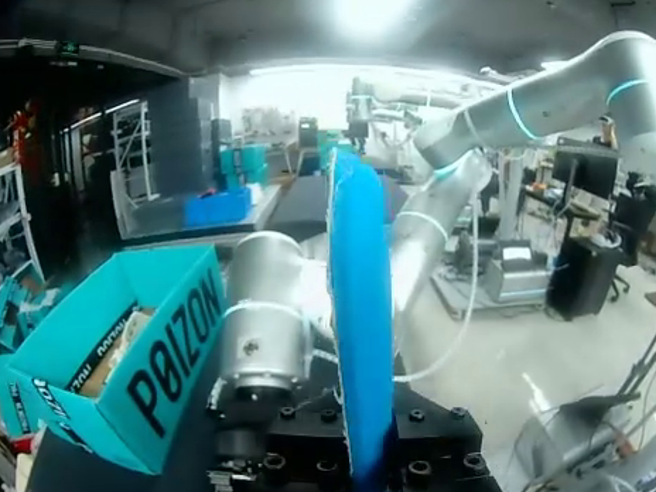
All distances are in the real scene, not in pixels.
A straight line from pixel column 307, row 338 to pixel column 465, row 58 would be 5.0 meters long.
The picture puts pixel column 194, row 67 at a depth of 3.9 meters.
The camera is separated from pixel column 505, row 424 by 0.9 meters.
Between pixel column 591, row 438 and pixel column 307, row 338, the one lying at greater depth is pixel column 591, row 438.
The front-to-back separation from pixel column 561, row 300 back to pixel column 465, row 58 is 2.3 meters.
From pixel column 505, row 424 to pixel column 591, row 438 it is 0.4 meters.
